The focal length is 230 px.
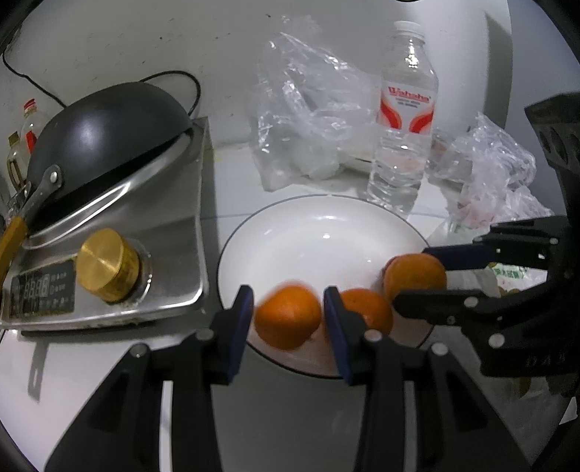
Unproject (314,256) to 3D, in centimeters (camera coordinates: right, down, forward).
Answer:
(2.2, 1.9, 20.6)

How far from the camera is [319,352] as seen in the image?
129 mm

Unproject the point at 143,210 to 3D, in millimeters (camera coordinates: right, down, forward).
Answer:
(-111, -19, 146)

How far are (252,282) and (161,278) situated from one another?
8.0 centimetres

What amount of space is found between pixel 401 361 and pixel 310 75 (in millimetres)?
264

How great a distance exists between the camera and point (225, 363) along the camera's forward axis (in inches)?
2.65

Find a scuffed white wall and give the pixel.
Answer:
(140, 37)

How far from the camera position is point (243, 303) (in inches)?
3.96

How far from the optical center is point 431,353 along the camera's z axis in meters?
0.062

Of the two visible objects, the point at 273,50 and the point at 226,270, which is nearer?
the point at 226,270

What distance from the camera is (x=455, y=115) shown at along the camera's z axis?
0.545m

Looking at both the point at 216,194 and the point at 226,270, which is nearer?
the point at 226,270

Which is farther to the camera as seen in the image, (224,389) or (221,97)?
(221,97)

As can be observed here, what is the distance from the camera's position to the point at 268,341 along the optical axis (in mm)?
110

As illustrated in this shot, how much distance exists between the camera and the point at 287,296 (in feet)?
0.362

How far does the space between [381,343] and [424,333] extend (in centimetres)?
7.6

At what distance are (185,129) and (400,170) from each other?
0.920 ft

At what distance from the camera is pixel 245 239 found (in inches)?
7.70
